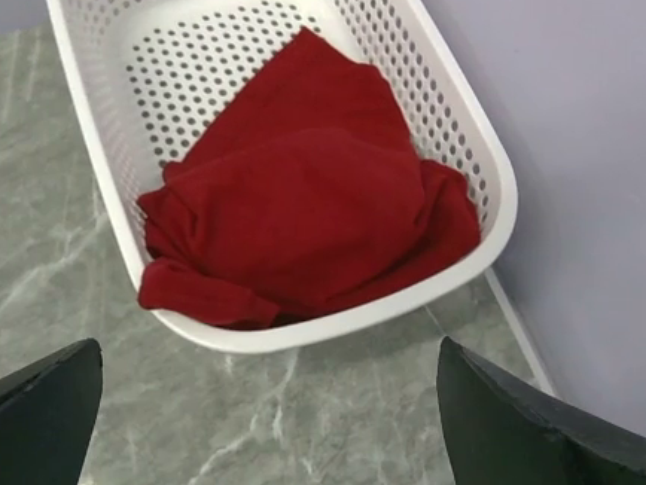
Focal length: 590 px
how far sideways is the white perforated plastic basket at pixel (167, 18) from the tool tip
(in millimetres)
left by 96 millimetres

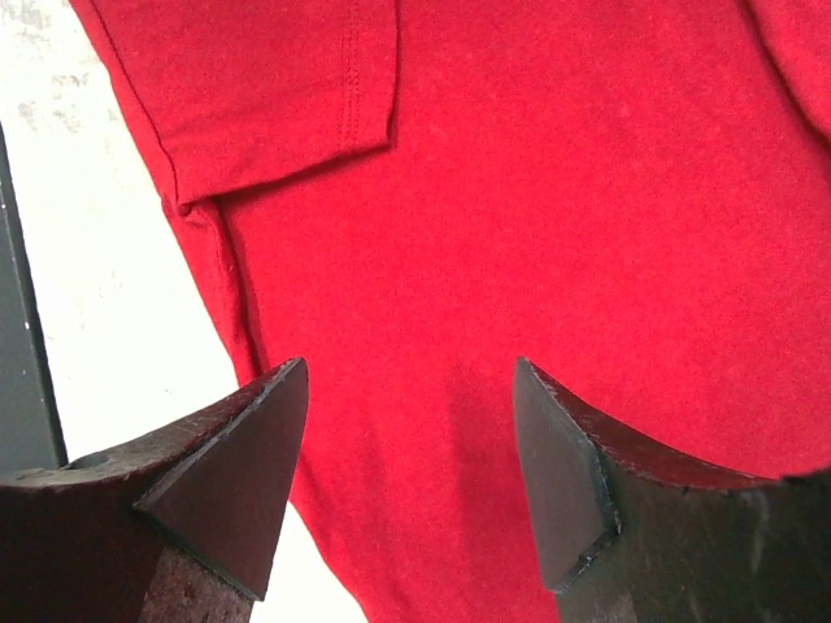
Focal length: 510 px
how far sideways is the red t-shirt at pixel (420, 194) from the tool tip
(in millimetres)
right by 2 millimetres

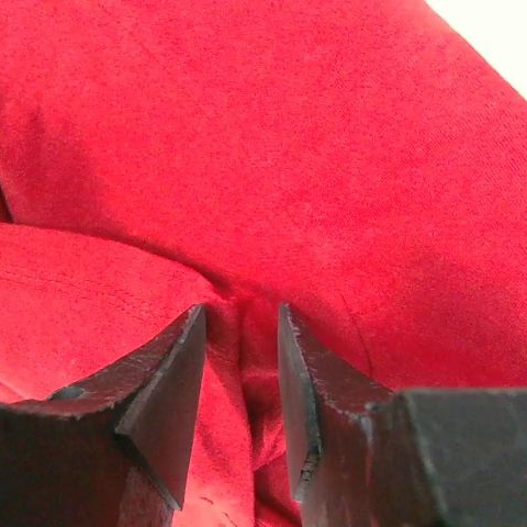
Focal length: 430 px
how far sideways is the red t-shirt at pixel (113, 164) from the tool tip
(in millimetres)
left by 50 millimetres

